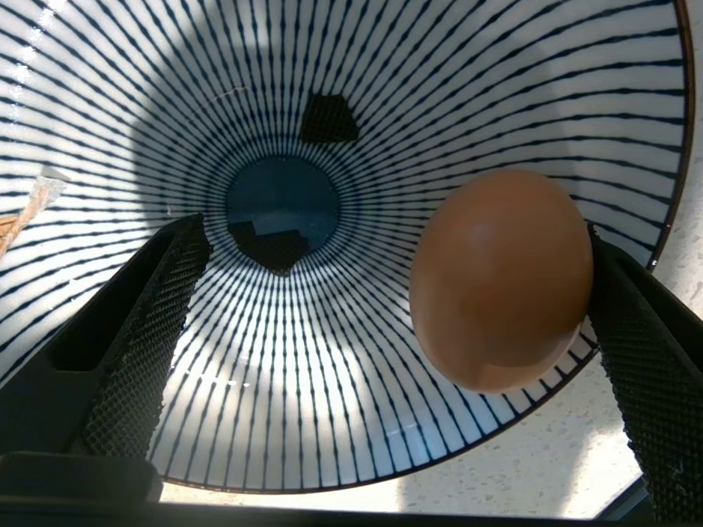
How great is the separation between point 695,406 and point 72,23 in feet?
0.485

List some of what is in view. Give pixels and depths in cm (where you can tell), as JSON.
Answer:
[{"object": "blue-striped bowl", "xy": [89, 109], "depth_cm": 12.0}, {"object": "egg", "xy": [500, 281]}]

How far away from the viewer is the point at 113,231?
13.4 centimetres

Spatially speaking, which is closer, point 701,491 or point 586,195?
point 701,491

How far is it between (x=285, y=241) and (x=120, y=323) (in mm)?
60

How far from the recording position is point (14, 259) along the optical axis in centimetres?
13.2

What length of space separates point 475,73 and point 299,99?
1.76 inches

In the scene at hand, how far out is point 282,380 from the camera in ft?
0.527

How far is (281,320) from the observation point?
155mm

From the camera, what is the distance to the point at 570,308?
0.108 m

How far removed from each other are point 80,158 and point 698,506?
0.494 feet

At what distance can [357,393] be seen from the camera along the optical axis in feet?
0.527

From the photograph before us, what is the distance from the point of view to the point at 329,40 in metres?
0.117

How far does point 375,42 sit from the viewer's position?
0.385ft

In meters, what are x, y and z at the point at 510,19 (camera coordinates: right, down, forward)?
(0.037, -0.056, 0.112)

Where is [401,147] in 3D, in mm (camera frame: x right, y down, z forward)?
(14, -32, 132)

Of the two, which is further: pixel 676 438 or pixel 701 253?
pixel 701 253

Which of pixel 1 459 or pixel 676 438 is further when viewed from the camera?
pixel 676 438
